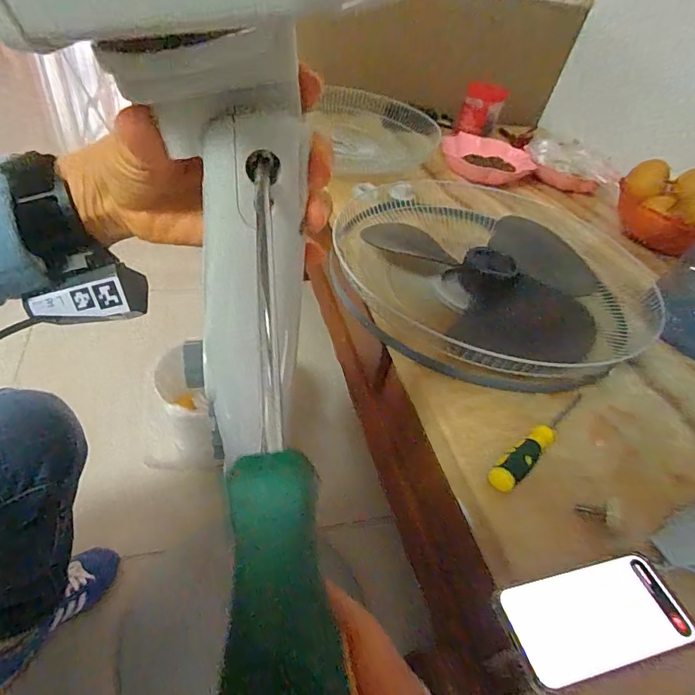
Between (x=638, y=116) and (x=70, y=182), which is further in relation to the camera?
(x=638, y=116)

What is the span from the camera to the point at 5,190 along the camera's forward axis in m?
0.227

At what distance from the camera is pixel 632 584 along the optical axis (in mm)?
362

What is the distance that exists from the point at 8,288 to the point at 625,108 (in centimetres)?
213.3

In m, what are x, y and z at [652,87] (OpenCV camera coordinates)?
(1.072, -0.912, 1.704)

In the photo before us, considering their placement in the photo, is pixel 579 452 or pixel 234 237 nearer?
pixel 234 237

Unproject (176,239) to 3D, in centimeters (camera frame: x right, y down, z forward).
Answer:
(-9.9, -6.2, 25.1)

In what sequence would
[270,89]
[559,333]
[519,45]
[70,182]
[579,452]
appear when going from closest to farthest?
1. [270,89]
2. [70,182]
3. [579,452]
4. [559,333]
5. [519,45]

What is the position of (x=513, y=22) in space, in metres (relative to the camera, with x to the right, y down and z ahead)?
(0.503, -0.994, 1.466)

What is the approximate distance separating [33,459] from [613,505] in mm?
559

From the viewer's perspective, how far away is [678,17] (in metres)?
1.614

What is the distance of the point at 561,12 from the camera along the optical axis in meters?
1.394

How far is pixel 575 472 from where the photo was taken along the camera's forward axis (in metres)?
0.453

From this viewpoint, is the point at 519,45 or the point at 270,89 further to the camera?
the point at 519,45

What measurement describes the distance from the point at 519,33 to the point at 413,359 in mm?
1418

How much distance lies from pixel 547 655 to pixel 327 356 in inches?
29.59

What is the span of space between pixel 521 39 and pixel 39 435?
1706mm

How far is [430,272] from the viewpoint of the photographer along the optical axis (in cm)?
69.3

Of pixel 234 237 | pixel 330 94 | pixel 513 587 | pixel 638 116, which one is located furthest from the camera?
pixel 638 116

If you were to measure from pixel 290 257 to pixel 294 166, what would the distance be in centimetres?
3.7

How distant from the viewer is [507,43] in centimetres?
148.8

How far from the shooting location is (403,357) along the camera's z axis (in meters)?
0.549

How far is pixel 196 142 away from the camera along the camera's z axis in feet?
0.570
